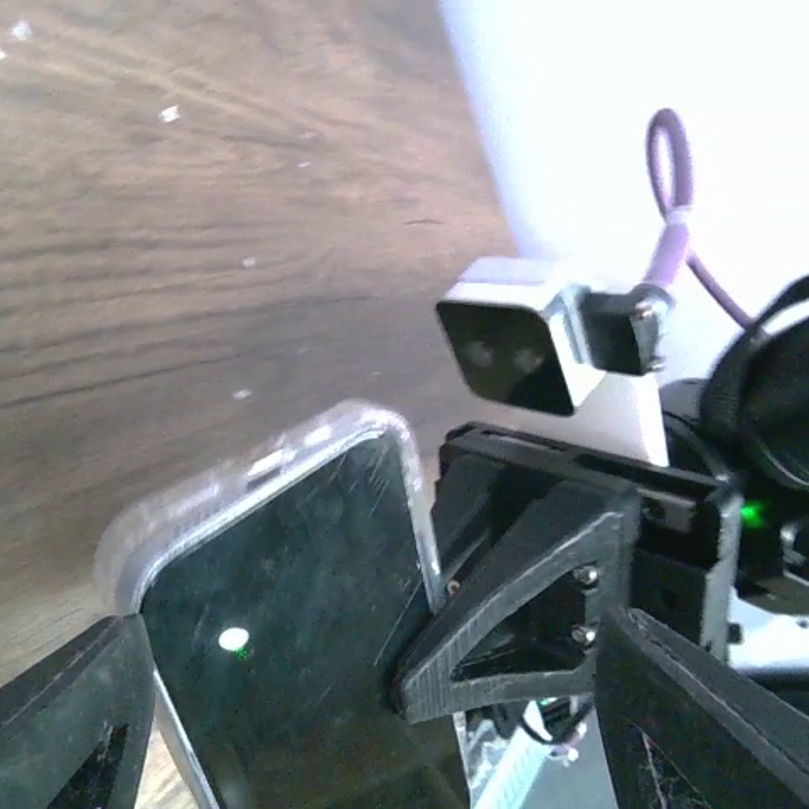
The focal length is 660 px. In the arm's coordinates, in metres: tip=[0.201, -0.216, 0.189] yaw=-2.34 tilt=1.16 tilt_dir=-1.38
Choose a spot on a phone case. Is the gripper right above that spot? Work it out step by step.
Phone case: pixel (184, 514)
Spot straight below the gripper: (176, 662)
Gap right in the image ≈ -0.006 m
Gap up in the image ≈ 0.025 m
Image right, in the arm's axes = (cos(yaw), sin(yaw)) = (cos(-2.34), sin(-2.34)) = (-0.696, -0.718)
Image up, in the arm's axes = (-sin(yaw), cos(yaw)) = (0.718, -0.696)
Move = gap right * image right + gap up * image up = -0.006 * (-0.696, -0.718) + 0.025 * (0.718, -0.696) = (0.022, -0.013) m
New position = tip + move = (0.201, -0.216) + (0.022, -0.013) = (0.223, -0.229) m
Length of the move = sqrt(0.022^2 + (-0.013)^2) = 0.026 m
Lined up (within 0.02 m)? 0.026 >= 0.02, so no
